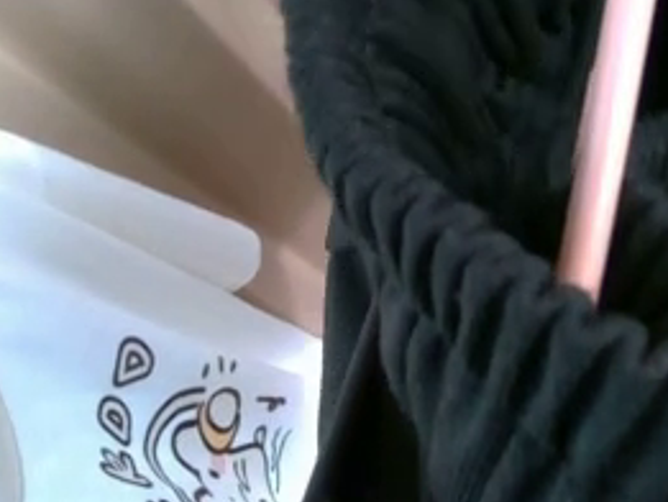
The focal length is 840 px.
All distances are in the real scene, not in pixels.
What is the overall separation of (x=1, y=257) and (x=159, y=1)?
268mm

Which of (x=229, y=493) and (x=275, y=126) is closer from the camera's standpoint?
(x=229, y=493)

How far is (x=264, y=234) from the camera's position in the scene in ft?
3.164

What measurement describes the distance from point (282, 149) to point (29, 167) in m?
0.359

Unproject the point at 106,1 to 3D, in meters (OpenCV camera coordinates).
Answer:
(-0.167, -0.186, 0.654)

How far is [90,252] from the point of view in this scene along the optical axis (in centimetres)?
55.9

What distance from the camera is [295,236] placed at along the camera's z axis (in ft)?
3.306

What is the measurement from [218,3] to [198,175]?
0.201 m

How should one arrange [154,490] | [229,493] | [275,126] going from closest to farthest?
[154,490], [229,493], [275,126]

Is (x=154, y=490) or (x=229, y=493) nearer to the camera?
(x=154, y=490)

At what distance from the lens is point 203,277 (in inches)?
26.41

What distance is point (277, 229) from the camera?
0.984 metres

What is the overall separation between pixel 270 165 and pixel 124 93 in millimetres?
185

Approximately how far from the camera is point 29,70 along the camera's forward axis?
67.3 cm

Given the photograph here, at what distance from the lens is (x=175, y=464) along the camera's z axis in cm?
58.6

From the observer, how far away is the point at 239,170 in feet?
2.877

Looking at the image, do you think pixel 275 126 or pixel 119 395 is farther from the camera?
pixel 275 126

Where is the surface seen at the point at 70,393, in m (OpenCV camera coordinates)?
(-0.153, 0.084, 0.501)

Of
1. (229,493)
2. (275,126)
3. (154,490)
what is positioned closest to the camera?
(154,490)

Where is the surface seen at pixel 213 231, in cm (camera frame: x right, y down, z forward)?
(-9.2, -1.5, 66.7)

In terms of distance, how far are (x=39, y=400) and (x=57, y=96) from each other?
0.315 m

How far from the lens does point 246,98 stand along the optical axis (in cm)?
78.9

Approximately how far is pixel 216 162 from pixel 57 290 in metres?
0.358
